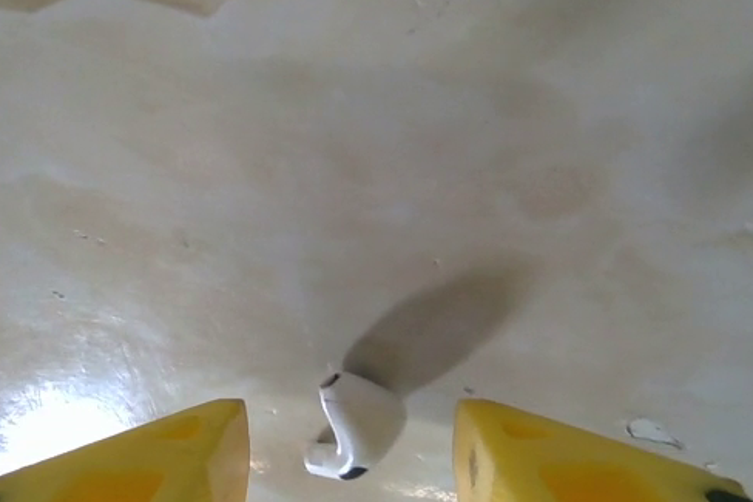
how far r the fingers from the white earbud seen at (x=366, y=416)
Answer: 18 millimetres
